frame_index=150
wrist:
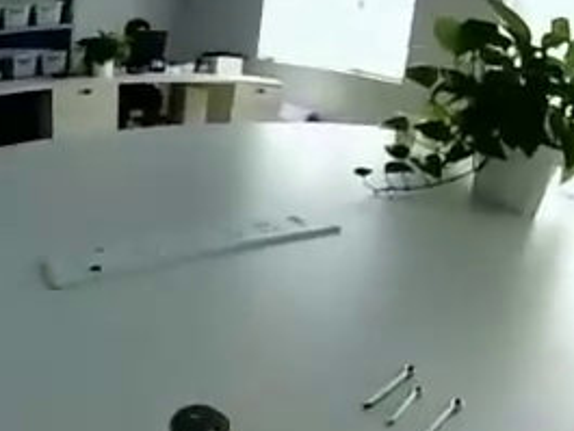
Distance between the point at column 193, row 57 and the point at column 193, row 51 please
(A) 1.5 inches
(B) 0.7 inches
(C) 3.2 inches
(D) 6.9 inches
(C) 3.2 inches
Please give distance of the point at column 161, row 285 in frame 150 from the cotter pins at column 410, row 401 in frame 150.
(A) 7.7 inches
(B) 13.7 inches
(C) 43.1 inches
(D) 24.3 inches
(A) 7.7 inches
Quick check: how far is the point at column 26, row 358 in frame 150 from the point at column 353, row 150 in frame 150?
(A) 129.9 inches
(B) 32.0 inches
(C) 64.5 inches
(B) 32.0 inches
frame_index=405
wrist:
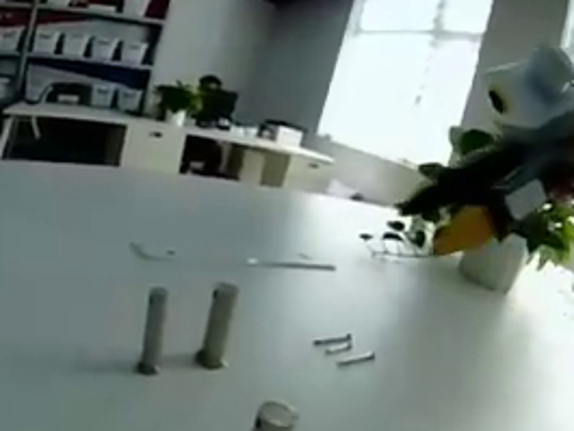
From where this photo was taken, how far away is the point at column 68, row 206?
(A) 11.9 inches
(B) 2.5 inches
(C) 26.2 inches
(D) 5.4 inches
(C) 26.2 inches
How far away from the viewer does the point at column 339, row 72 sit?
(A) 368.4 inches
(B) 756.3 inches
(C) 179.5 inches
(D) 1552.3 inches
(C) 179.5 inches
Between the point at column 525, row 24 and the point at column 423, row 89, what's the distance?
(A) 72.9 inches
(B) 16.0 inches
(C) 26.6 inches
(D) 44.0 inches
(D) 44.0 inches
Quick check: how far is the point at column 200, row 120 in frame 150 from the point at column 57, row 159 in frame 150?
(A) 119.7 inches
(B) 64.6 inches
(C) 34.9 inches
(A) 119.7 inches
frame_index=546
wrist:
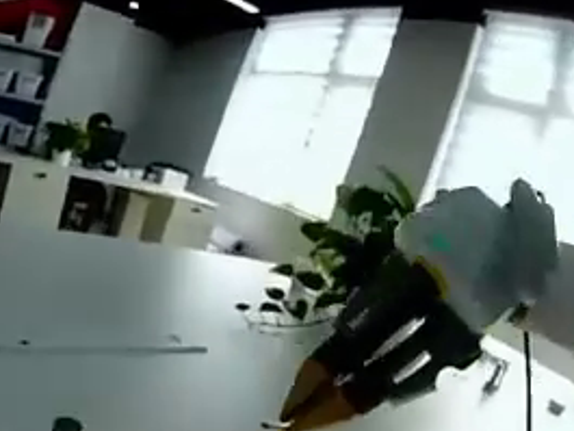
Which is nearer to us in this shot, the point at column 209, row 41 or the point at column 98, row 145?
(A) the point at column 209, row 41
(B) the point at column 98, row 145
(B) the point at column 98, row 145
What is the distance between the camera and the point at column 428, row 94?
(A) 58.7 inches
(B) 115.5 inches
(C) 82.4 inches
(B) 115.5 inches
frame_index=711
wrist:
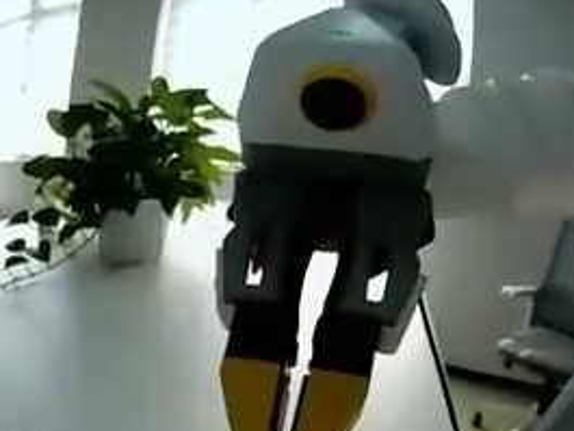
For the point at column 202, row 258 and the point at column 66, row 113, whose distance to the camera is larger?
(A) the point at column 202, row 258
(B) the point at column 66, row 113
(A) the point at column 202, row 258
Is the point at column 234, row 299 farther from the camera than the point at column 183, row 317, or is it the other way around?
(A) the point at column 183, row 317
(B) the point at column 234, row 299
(A) the point at column 183, row 317
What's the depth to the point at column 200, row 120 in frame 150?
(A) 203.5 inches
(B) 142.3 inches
(B) 142.3 inches
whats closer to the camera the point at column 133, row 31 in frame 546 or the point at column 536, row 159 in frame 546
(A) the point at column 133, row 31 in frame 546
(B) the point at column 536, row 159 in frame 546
(B) the point at column 536, row 159 in frame 546
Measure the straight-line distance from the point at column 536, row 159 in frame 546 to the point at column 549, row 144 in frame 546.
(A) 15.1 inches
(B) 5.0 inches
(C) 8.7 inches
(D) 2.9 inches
(B) 5.0 inches
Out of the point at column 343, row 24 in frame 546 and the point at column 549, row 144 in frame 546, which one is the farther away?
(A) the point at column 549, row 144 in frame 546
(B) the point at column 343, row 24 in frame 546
(B) the point at column 343, row 24 in frame 546
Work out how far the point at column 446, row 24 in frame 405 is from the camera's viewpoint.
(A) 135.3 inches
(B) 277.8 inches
(A) 135.3 inches
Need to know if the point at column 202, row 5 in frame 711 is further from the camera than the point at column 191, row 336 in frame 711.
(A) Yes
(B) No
(A) Yes
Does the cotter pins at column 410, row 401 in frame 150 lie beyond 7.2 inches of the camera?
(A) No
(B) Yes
(B) Yes
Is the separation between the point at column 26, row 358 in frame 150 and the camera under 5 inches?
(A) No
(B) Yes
(A) No
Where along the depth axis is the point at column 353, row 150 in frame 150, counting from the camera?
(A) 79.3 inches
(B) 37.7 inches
(B) 37.7 inches
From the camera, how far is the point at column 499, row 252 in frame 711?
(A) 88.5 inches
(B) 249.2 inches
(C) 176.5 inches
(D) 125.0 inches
(A) 88.5 inches
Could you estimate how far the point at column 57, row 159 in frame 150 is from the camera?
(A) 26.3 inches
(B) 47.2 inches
(A) 26.3 inches
